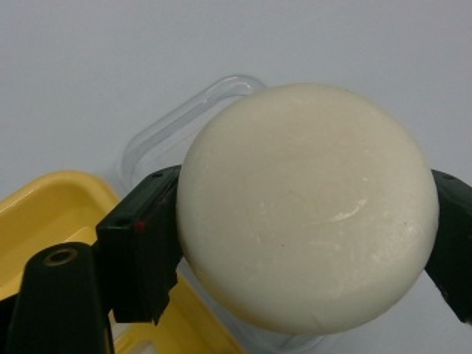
The true width of the round cream-white soap bar at 309,198 is 6.1 cm.
The round cream-white soap bar at 309,198 is at a depth of 7.2 cm.
